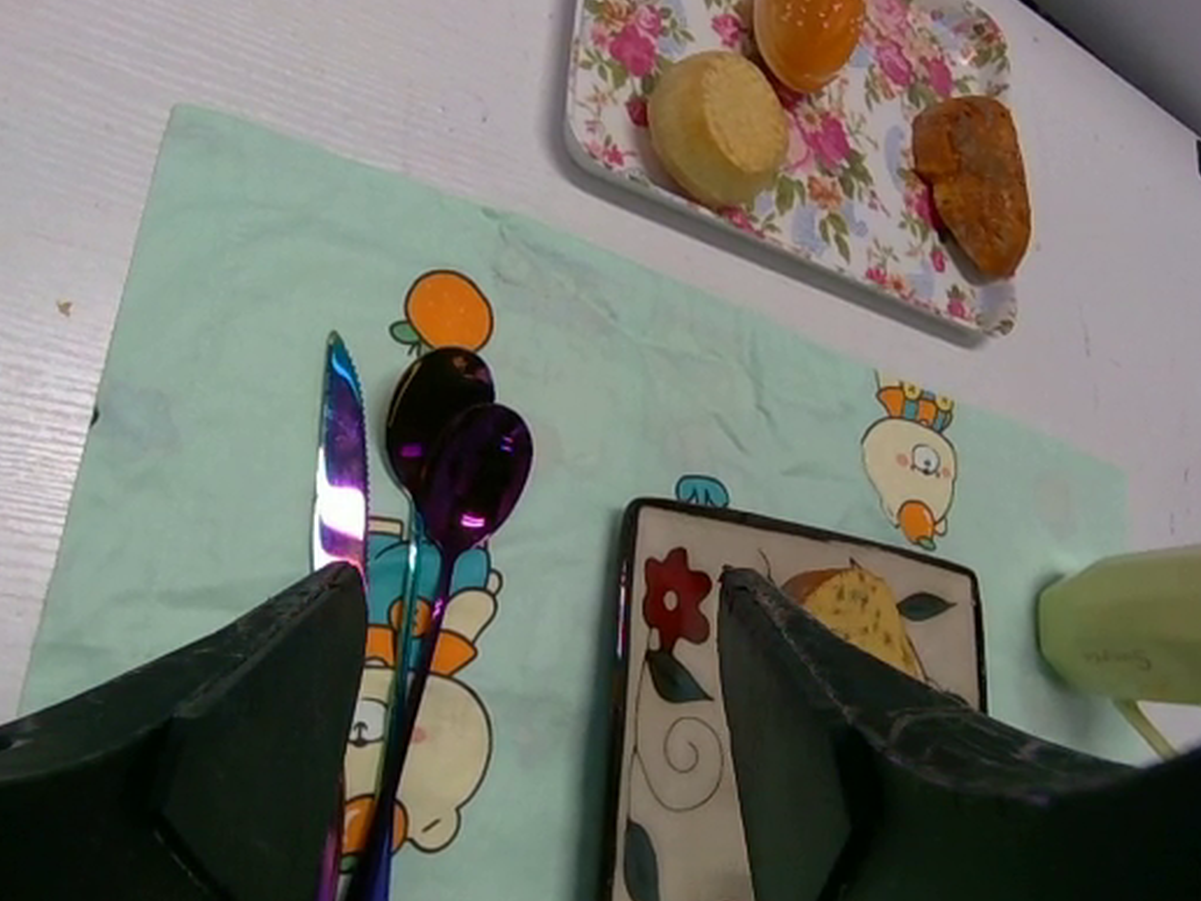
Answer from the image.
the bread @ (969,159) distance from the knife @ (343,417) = 14.9 inches.
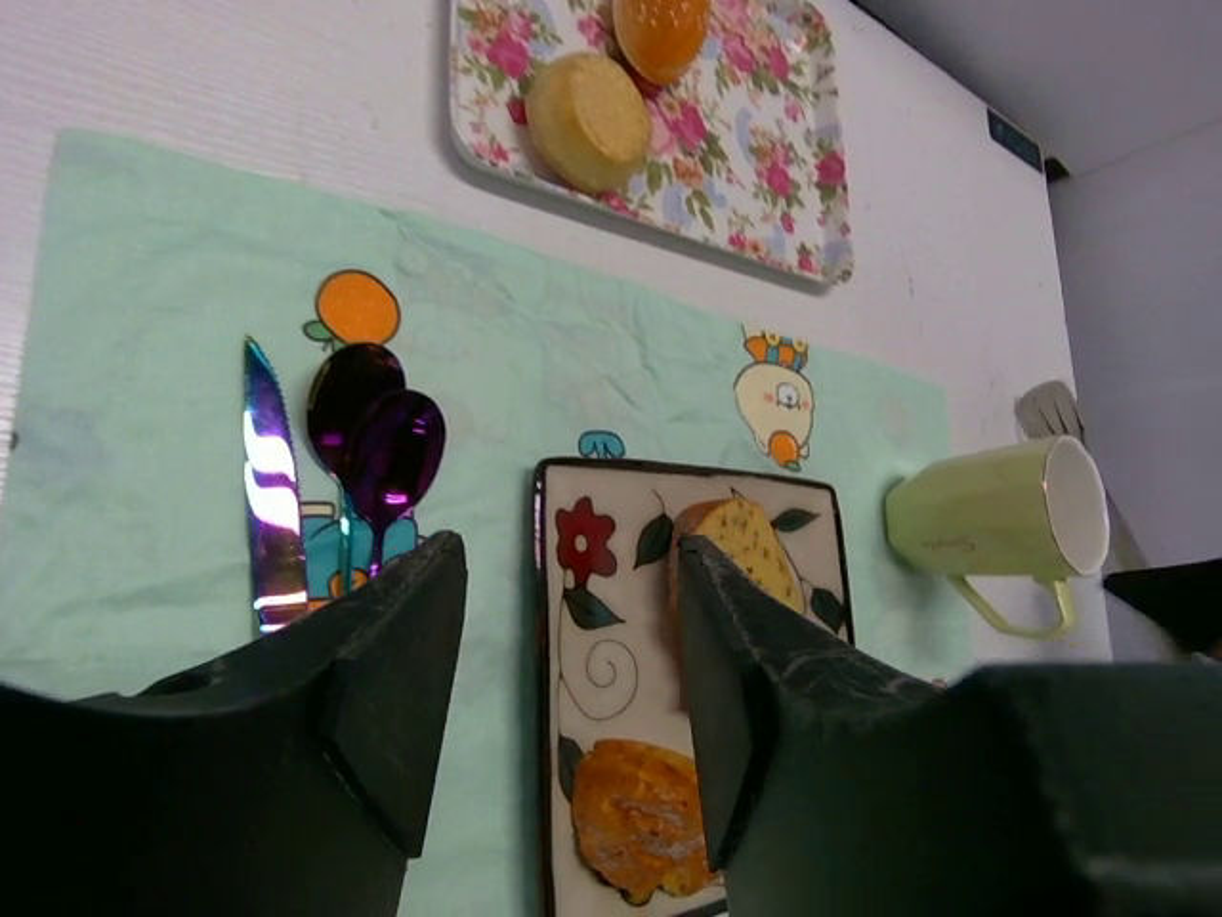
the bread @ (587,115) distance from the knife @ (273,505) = 8.9 inches.
